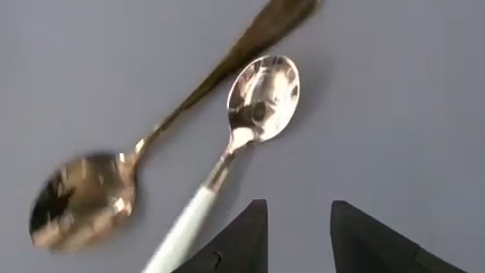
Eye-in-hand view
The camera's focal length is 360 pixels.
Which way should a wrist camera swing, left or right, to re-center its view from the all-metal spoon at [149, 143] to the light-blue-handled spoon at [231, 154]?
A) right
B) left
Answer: A
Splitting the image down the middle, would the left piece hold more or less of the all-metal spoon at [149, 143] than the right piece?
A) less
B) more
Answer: B
